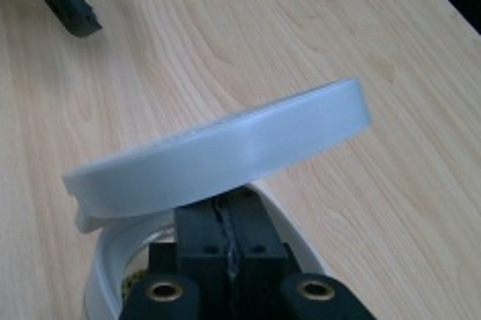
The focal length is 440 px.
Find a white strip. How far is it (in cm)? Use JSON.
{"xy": [202, 162], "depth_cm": 8.2}
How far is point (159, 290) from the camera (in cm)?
7.3
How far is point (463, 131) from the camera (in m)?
0.41
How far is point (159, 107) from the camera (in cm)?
32.8
